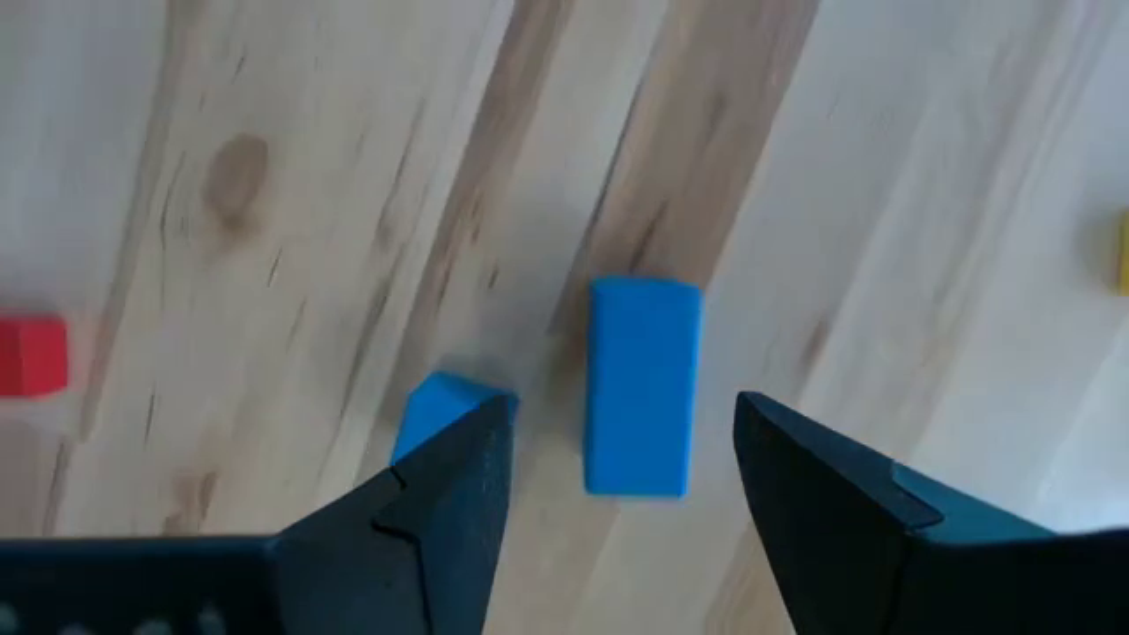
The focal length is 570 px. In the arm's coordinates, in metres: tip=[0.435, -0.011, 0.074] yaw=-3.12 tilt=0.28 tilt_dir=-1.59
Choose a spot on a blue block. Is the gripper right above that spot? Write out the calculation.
Blue block: at (644, 318)
Spot straight below the gripper: (611, 370)
Error right in the image ~ 0.009 m
Error up in the image ~ 0.015 m
Image right, in the arm's axes = (cos(yaw), sin(yaw)) = (cos(-3.12), sin(-3.12)) = (-1.000, -0.022)
Image up, in the arm's axes = (-sin(yaw), cos(yaw)) = (0.022, -1.000)
Move = error right * image right + error up * image up = 0.009 * (-1.000, -0.022) + 0.015 * (0.022, -1.000) = (-0.009, -0.015) m
Target = tip + move = (0.435, -0.011) + (-0.009, -0.015) = (0.426, -0.026) m
Length of the move = sqrt((-0.009)**2 + (-0.015)**2) = 0.017 m
Lined up (within 0.02 m)? 0.017 < 0.02, so yes
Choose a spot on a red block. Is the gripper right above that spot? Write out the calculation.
Red block: at (32, 334)
Spot straight below the gripper: (611, 370)
Error right in the image ~ -0.181 m
Error up in the image ~ 0.008 m
Image right, in the arm's axes = (cos(yaw), sin(yaw)) = (cos(-3.12), sin(-3.12)) = (-1.000, -0.022)
Image up, in the arm's axes = (-sin(yaw), cos(yaw)) = (0.022, -1.000)
Move = error right * image right + error up * image up = -0.181 * (-1.000, -0.022) + 0.008 * (0.022, -1.000) = (0.181, -0.004) m
Target = tip + move = (0.435, -0.011) + (0.181, -0.004) = (0.616, -0.015) m
Length of the move = sqrt(0.181**2 + (-0.004)**2) = 0.181 m
Lined up (within 0.02 m)? 0.181 >= 0.02, so no
